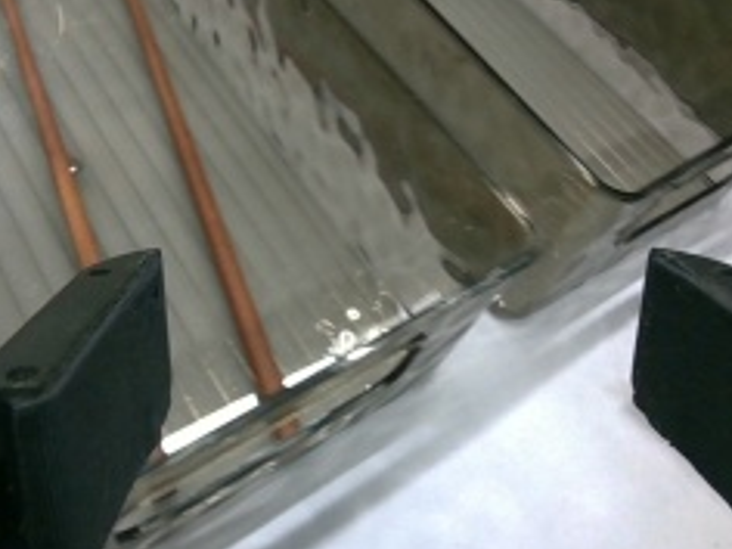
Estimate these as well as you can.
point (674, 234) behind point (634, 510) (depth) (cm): 8
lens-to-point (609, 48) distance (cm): 34
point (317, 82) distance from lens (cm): 22
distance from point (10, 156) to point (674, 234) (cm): 27
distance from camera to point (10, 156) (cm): 23
